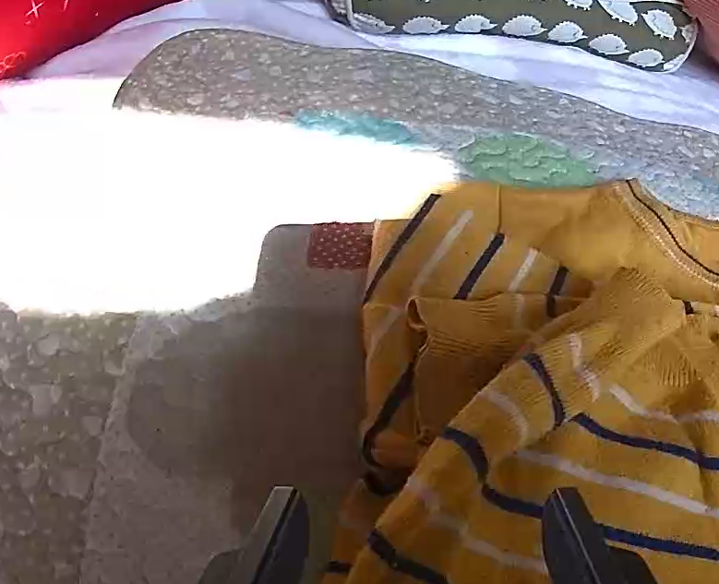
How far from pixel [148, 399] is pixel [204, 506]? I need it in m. Looks like 0.057 m.
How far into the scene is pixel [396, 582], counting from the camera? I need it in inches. 6.3 in.
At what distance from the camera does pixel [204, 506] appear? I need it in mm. About 207 mm.
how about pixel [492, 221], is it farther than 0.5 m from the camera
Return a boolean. False
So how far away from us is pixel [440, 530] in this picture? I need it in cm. 17.0 cm from the camera.
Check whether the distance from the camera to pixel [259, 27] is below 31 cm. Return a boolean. False
